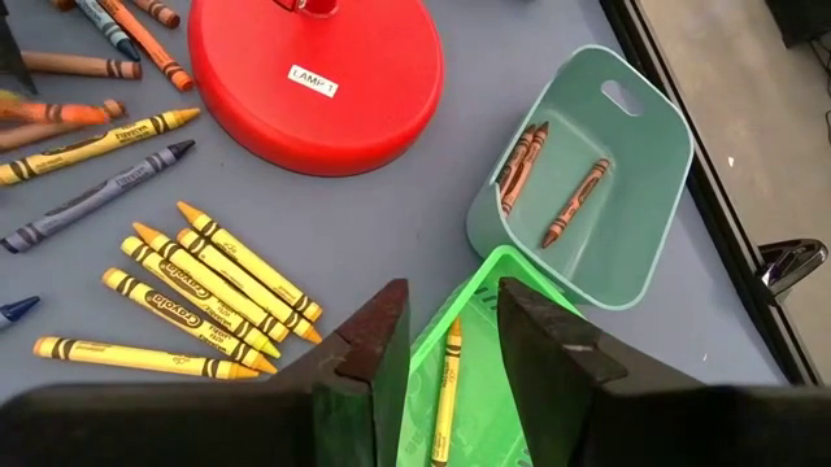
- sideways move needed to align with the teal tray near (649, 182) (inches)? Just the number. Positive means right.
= +5.9
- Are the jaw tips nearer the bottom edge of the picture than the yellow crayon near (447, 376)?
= Nope.
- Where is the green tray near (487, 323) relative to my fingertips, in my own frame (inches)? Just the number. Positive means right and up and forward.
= [+1.3, -3.4, +5.0]
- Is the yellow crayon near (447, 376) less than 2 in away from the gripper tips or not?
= Nope.
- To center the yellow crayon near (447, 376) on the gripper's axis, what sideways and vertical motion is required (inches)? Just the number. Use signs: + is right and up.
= [+0.2, -4.0]
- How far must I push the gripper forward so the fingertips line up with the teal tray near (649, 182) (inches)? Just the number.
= 7.4
